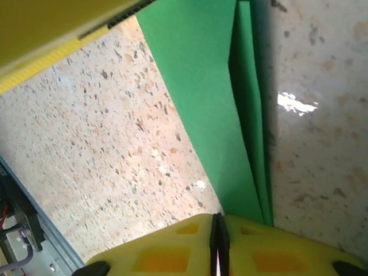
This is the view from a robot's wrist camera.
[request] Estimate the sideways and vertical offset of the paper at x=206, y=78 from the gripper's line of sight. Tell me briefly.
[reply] Relative to where the gripper currently aims, the paper at x=206, y=78 lies 3mm left and 47mm up.
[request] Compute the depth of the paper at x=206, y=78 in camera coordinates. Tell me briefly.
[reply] The camera is separated from the paper at x=206, y=78 by 74mm.
